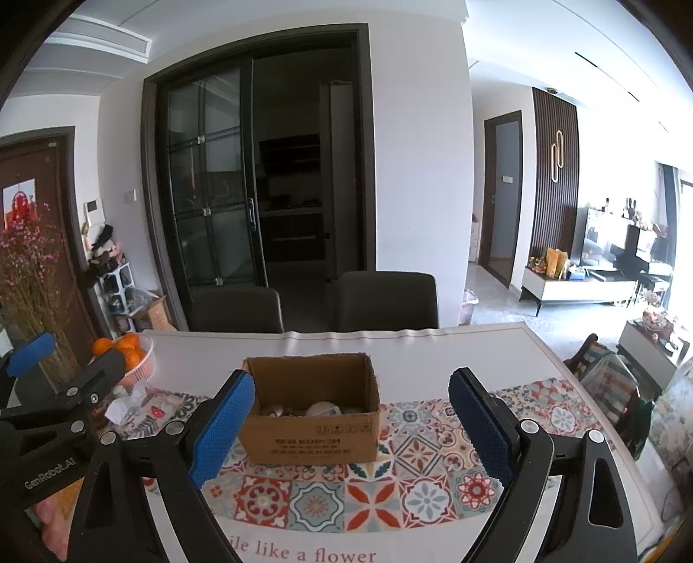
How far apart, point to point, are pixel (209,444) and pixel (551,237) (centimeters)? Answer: 318cm
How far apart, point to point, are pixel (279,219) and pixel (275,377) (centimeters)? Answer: 325cm
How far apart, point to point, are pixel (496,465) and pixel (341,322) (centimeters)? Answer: 94cm
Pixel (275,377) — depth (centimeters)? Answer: 50cm
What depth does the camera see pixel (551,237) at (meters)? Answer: 2.24m
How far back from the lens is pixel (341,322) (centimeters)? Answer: 100cm
